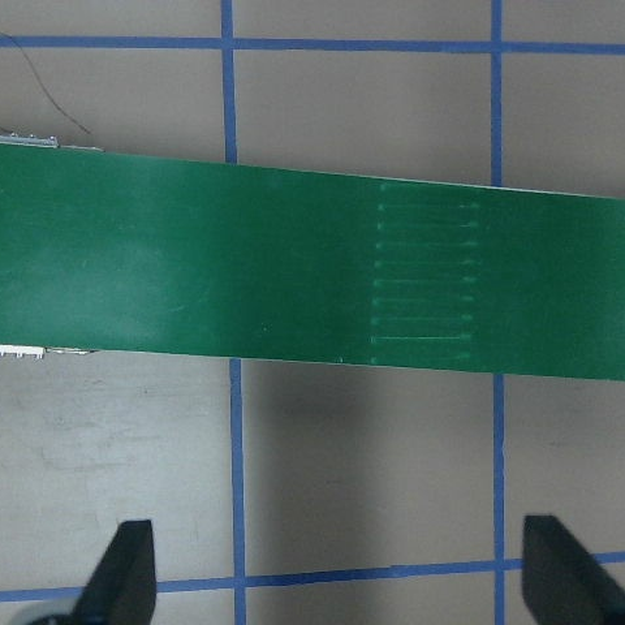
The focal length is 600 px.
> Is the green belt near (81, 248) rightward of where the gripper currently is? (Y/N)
N.
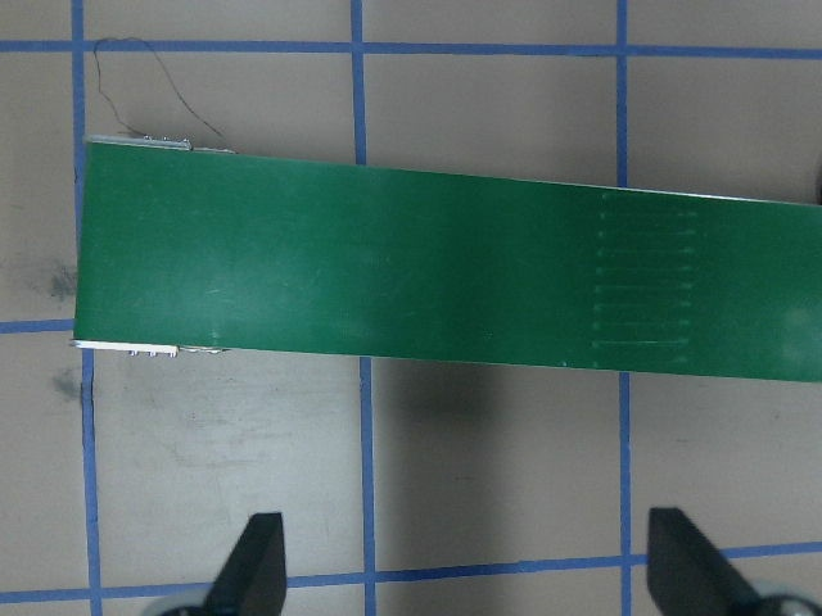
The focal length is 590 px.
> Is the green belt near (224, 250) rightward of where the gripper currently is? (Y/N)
N.
